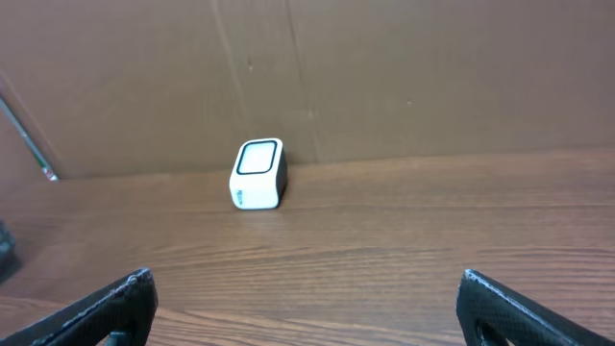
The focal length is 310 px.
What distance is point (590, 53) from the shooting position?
48.8 centimetres

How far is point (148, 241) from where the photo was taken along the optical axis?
55.9 cm

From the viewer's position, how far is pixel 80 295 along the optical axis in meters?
0.473

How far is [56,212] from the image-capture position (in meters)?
0.731

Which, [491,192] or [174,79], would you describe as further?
[174,79]

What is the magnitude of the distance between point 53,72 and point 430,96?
2.825 ft

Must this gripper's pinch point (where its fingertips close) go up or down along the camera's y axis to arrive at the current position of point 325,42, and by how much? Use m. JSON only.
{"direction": "up", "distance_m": 0.270}

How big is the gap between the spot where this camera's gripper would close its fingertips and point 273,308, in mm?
326

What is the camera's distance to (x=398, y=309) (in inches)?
13.95

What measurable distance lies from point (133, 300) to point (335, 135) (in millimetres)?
595

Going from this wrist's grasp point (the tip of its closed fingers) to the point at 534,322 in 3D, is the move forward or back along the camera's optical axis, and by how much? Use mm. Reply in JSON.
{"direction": "back", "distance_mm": 31}

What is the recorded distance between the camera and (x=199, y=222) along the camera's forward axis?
22.95 inches

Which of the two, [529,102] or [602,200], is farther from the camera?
[529,102]

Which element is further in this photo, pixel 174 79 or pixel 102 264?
pixel 174 79

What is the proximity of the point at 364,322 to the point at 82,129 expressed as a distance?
852mm

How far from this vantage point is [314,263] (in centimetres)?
43.9

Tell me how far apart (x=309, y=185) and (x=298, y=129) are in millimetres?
130

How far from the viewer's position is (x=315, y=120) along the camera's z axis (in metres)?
0.650

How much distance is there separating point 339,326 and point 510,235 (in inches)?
10.23

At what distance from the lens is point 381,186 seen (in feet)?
1.868

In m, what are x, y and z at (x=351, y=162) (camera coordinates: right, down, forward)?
(0.099, -0.018, 0.664)

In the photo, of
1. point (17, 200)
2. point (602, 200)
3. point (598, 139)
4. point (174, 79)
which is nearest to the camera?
point (602, 200)

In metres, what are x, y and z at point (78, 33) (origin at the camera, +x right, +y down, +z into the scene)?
(-0.496, -0.303, 0.676)

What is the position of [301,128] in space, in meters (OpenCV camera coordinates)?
(-0.007, -0.092, 0.667)

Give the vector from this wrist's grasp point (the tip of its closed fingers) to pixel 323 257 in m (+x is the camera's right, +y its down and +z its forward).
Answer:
(0.027, 0.088, 0.353)

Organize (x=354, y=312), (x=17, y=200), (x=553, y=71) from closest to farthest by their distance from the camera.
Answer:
(x=354, y=312), (x=553, y=71), (x=17, y=200)

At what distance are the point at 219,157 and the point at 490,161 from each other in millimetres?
579
